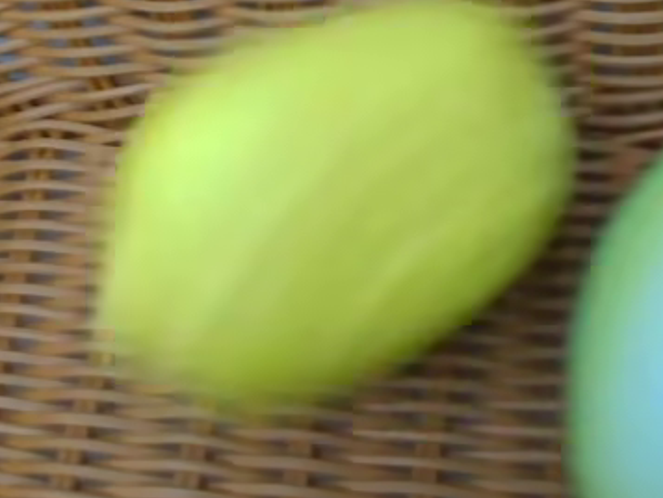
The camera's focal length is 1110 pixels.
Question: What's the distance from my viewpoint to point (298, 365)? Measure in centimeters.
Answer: Depth: 17.3 centimeters.

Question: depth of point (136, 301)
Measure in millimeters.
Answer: I'd estimate 174 millimeters.

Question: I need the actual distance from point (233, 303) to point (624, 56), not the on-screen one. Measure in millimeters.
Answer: Around 102 millimeters.

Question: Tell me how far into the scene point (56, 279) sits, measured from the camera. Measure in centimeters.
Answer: It's roughly 24.6 centimeters from the lens.

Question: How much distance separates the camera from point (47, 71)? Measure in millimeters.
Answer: Its depth is about 254 millimeters.

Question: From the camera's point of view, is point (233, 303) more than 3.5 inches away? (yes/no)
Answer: yes

